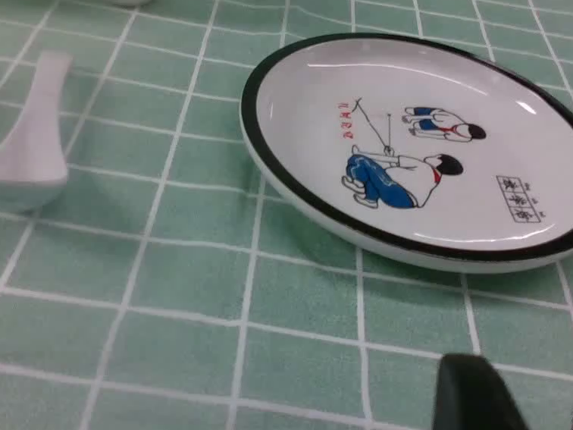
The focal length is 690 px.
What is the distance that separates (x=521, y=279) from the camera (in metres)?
0.323

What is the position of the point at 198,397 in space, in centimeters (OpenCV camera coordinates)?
(-3.2, 6.6, 24.9)

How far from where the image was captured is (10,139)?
1.039ft

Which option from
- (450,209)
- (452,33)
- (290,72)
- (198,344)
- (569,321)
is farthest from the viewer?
(452,33)

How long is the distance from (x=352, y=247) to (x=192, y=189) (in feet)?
0.270

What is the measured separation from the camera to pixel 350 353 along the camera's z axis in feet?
0.903

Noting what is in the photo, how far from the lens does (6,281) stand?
0.274 meters

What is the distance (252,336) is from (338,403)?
43mm

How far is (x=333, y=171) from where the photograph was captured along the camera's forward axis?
13.81 inches

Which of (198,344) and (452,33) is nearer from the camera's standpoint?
(198,344)

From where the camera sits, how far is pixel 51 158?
313mm

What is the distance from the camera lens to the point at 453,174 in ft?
1.200

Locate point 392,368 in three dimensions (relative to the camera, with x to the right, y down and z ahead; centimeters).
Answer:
(4.2, 6.1, 27.3)

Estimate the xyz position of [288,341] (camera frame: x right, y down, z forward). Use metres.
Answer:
(0.001, 0.051, 0.274)

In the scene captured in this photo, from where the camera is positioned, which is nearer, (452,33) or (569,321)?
(569,321)

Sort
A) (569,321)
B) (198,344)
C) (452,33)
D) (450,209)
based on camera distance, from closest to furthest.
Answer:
(198,344) → (569,321) → (450,209) → (452,33)

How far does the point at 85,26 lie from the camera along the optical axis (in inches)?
16.75

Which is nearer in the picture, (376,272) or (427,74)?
(376,272)

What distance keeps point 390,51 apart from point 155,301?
0.766 feet

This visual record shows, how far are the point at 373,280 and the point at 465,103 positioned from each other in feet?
0.527

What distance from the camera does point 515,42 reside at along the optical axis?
50.4 centimetres

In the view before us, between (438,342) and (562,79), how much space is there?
0.878 feet

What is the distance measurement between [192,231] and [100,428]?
10.3cm
